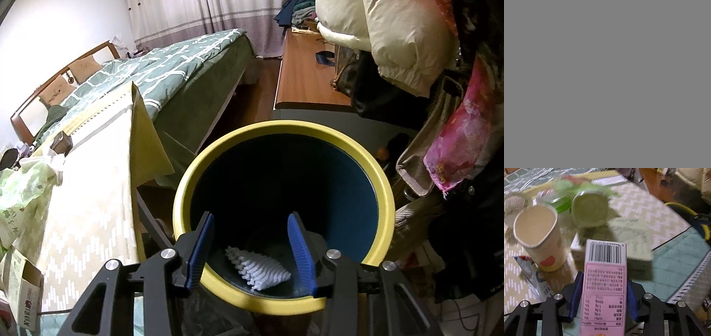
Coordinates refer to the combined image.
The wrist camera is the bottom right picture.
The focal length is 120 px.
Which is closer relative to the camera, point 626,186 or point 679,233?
point 679,233

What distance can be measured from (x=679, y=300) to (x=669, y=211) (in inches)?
10.08

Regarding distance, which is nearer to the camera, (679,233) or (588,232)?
(588,232)

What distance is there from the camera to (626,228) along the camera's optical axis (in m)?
0.191

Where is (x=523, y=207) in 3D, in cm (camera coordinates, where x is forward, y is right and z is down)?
(19.5, -18.7, -9.9)

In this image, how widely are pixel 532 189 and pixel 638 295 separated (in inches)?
18.37

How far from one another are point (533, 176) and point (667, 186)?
5.349 feet

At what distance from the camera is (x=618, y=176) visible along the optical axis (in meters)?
0.413

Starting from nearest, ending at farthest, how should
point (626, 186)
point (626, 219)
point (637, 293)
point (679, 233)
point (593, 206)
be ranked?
point (637, 293) → point (593, 206) → point (626, 219) → point (679, 233) → point (626, 186)

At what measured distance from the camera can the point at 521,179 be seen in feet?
3.472

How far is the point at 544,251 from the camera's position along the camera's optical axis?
11.3cm

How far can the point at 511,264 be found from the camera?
16.6 cm

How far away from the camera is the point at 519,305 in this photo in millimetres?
56

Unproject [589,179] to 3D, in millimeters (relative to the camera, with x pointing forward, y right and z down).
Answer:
(382, -66, -282)

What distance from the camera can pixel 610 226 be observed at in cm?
19.0

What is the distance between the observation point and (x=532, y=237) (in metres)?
0.129

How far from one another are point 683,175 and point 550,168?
1677mm
